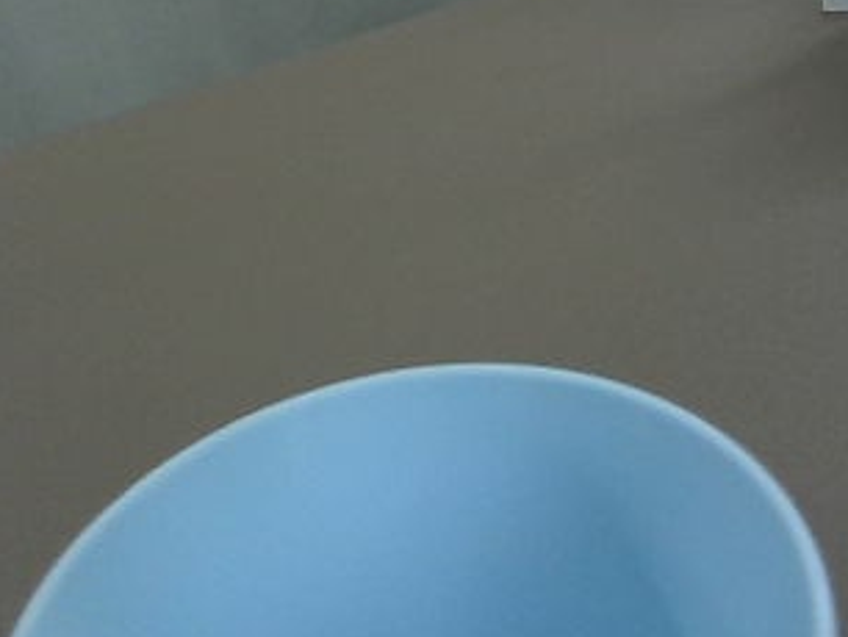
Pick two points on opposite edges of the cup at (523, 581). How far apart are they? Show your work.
True size ≈ 8.2 cm
Edges: (45, 581), (827, 581)
Size in the image = 827 - 45 = 782 px
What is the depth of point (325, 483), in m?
0.164
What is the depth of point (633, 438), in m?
0.156
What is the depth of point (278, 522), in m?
0.161
